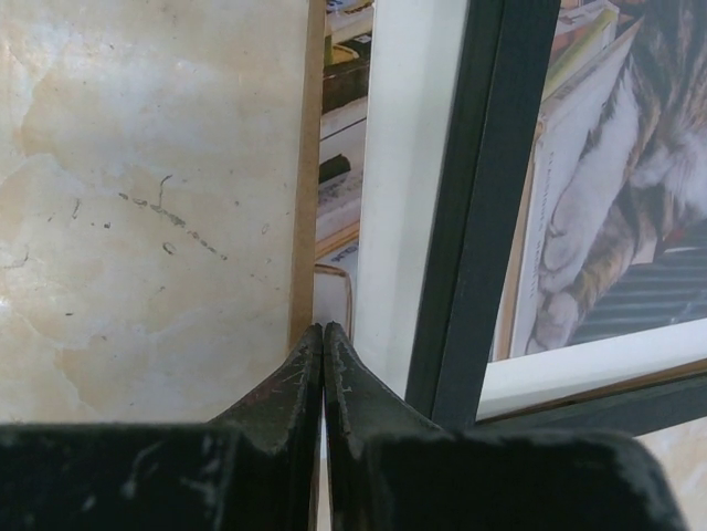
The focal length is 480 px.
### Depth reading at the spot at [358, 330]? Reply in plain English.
160 millimetres.

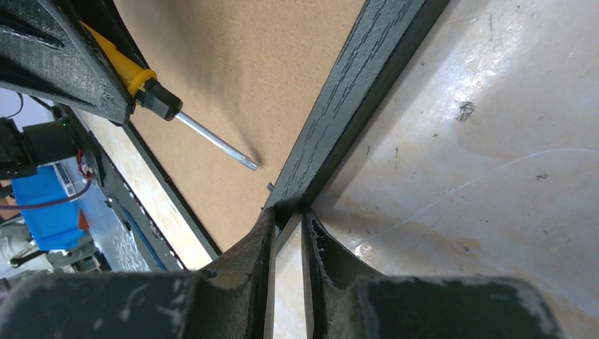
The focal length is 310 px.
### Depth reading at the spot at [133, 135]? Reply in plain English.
275 millimetres.

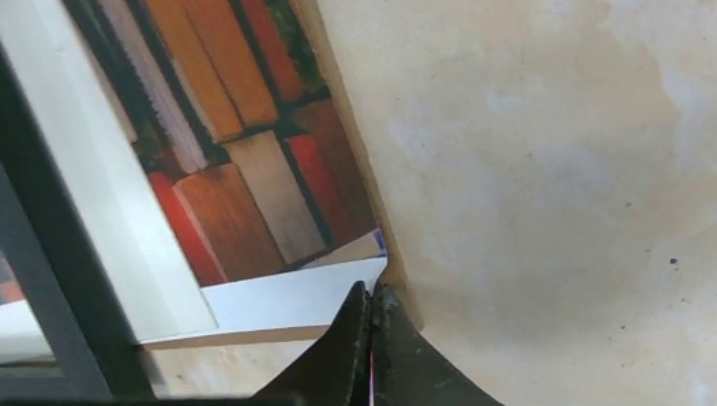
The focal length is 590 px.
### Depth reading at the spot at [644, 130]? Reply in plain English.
118 millimetres.

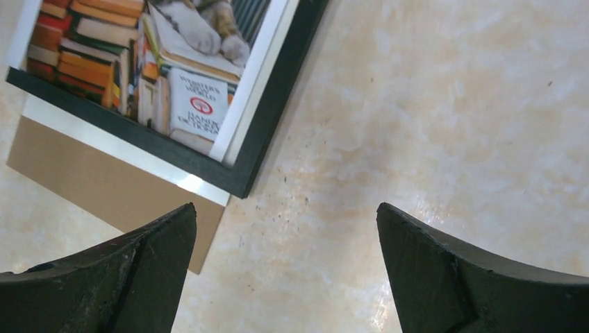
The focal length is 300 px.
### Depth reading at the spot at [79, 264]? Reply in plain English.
75 millimetres.

